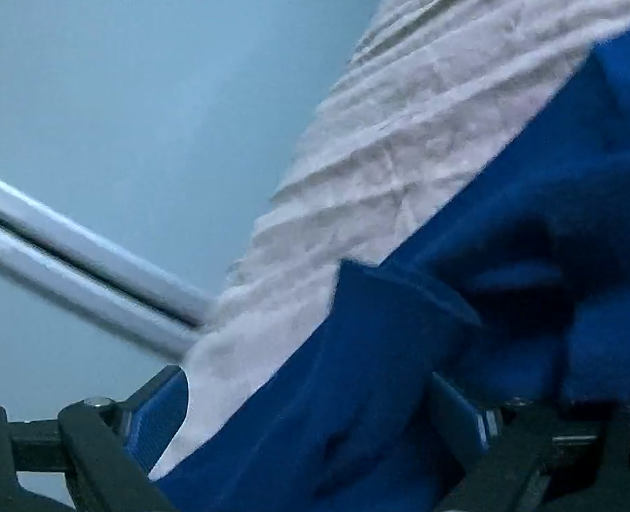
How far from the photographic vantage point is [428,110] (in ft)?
0.826

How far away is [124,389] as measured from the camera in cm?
64.7

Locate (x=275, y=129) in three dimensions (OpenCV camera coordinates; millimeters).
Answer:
(-57, -182, 713)

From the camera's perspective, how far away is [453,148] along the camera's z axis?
22.0 centimetres

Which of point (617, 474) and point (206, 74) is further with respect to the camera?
point (206, 74)

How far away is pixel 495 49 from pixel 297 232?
0.155 m

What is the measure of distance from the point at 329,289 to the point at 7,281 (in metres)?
0.512

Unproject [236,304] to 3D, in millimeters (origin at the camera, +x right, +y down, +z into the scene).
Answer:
(-50, 31, 323)

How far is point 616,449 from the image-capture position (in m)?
0.068

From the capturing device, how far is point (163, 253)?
65.9 centimetres

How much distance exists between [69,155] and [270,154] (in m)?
0.282

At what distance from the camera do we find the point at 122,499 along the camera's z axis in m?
0.060

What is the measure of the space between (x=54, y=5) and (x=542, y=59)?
0.622m

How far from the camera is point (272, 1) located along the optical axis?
0.688 m

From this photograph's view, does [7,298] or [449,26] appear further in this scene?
[7,298]

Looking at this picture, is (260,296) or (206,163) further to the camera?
(206,163)

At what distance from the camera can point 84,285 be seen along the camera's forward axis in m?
0.605

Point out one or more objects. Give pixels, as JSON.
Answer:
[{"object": "garment", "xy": [620, 209]}]
